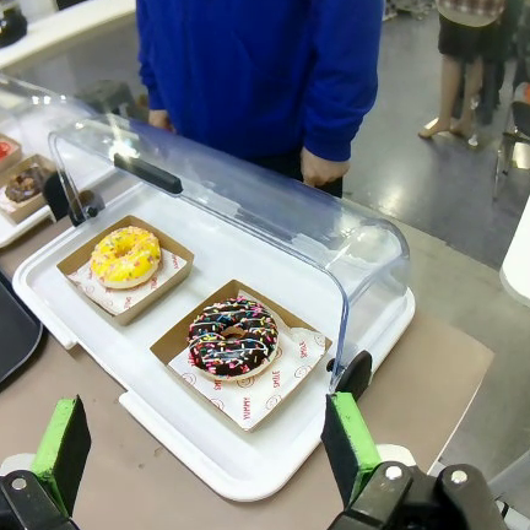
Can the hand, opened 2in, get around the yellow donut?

no

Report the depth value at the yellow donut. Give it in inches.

21.5

